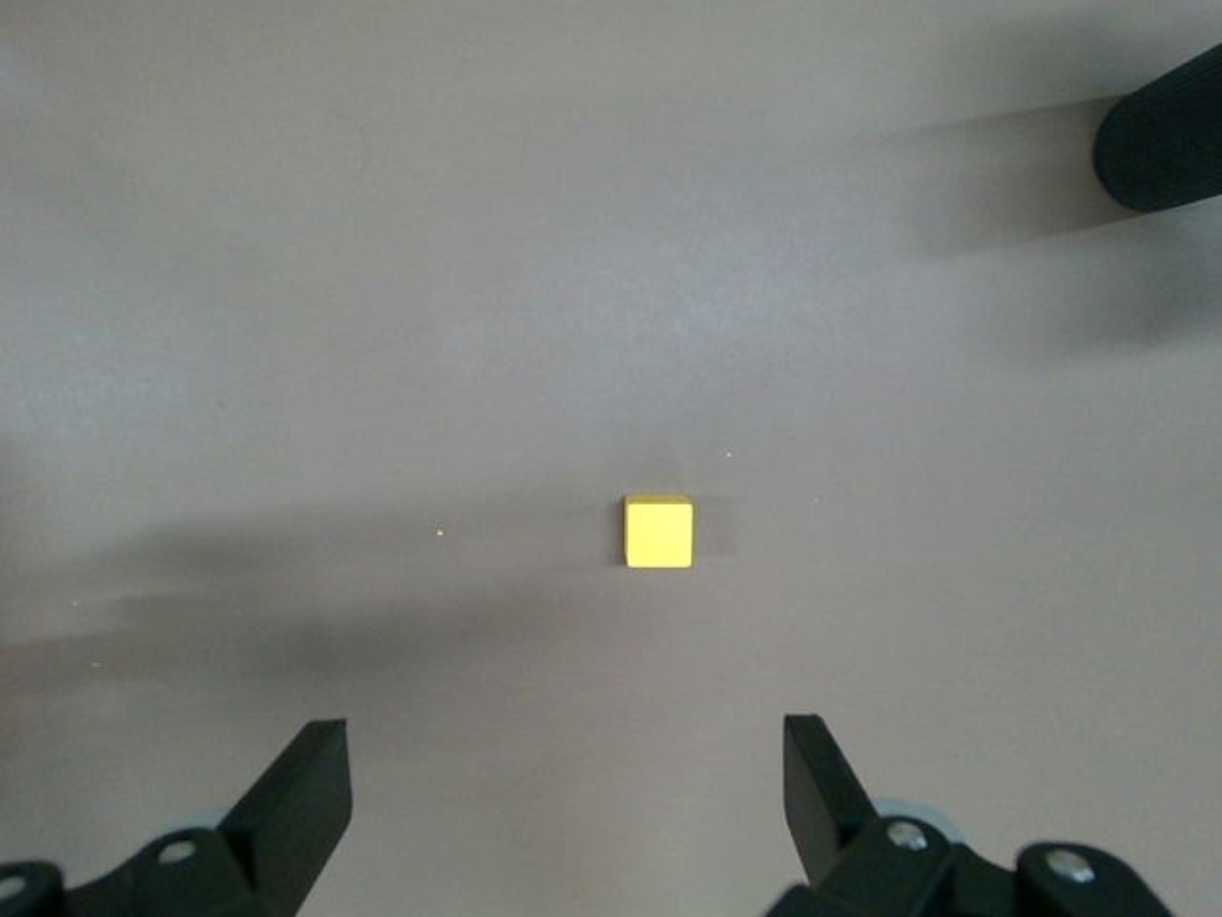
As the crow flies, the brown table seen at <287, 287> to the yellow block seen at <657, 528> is three hundred forty-nine millimetres.
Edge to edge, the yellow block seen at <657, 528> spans fifty-four millimetres.
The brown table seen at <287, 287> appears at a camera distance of five hundred eighty-four millimetres.
